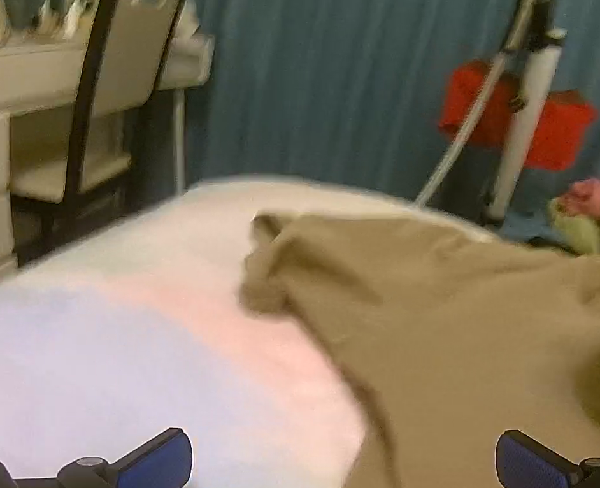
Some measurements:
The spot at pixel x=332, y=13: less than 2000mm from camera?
yes
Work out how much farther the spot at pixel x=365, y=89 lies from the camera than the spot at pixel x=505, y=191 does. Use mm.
approximately 447mm
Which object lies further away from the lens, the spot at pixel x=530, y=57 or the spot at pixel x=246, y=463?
the spot at pixel x=530, y=57
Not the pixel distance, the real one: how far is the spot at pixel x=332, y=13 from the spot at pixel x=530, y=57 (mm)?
approximately 701mm
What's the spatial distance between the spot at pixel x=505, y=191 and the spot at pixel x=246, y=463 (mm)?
approximately 896mm
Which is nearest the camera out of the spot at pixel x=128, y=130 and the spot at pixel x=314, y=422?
the spot at pixel x=314, y=422
